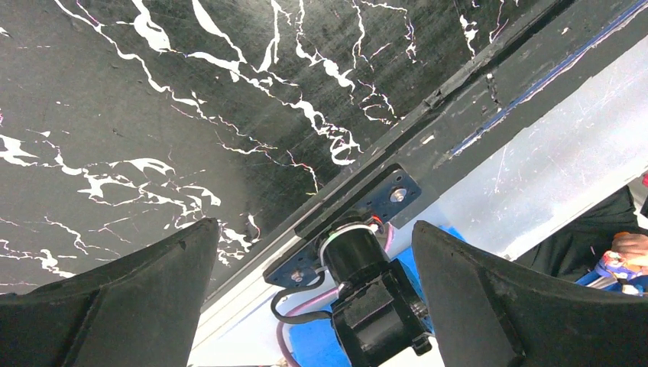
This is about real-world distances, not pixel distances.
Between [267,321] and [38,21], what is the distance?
0.42 metres

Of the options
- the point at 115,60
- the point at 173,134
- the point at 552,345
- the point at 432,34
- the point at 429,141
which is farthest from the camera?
the point at 429,141

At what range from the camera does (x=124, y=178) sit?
0.739 feet

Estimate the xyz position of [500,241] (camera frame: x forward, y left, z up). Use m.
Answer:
(0.620, -0.346, -0.104)

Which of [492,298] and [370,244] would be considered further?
[370,244]

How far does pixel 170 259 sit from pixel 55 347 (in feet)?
0.14

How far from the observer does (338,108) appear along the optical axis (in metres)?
0.26

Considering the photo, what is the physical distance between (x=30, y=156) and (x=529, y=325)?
25.0cm

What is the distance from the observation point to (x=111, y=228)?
25.0 cm

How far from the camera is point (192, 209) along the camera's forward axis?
269 millimetres

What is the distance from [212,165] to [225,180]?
0.02m

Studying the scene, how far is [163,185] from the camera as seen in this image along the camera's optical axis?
24.1 cm

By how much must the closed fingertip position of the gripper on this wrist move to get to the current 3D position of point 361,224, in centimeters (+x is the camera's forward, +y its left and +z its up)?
(20.4, -4.8, -2.2)

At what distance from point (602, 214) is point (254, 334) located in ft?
3.04

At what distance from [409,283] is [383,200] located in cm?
11.4

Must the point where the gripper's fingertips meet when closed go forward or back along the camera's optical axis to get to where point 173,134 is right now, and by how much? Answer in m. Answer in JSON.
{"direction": "forward", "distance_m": 0.067}

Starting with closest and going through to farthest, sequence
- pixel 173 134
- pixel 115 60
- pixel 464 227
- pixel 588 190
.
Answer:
1. pixel 115 60
2. pixel 173 134
3. pixel 464 227
4. pixel 588 190

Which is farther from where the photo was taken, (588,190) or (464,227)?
(588,190)

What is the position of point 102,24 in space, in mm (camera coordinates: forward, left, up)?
(162, 107, 80)

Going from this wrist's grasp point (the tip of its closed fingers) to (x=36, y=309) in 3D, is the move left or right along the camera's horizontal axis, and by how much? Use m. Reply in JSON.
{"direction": "left", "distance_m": 0.044}

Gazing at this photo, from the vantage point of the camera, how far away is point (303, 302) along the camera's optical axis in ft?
1.52

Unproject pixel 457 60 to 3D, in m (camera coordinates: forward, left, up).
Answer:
(0.267, -0.113, 0.102)

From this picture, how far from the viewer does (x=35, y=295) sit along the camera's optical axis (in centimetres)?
6.2

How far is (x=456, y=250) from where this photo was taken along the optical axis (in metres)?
0.10

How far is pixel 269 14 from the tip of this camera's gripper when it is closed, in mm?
126

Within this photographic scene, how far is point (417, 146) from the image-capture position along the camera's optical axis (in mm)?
332

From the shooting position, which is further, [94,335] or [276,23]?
[276,23]
